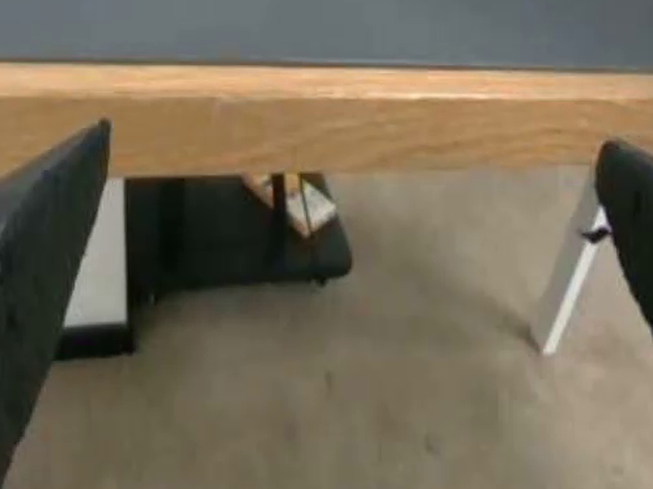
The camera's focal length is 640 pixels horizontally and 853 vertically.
How much farther the spot at pixel (232,280) is than the spot at pixel (3,242) from the camera: 1.15 metres.
Looking through the camera, the spot at pixel (419,98) is about 0.22 metres away.
Of the spot at pixel (257,280) and the spot at pixel (189,32), the more remote from the camera is the spot at pixel (257,280).
Seen from the camera, the spot at pixel (618,339) lies at a depth of 1.37 metres.
Measured from the camera, the spot at pixel (170,292) is 1.22 metres away.
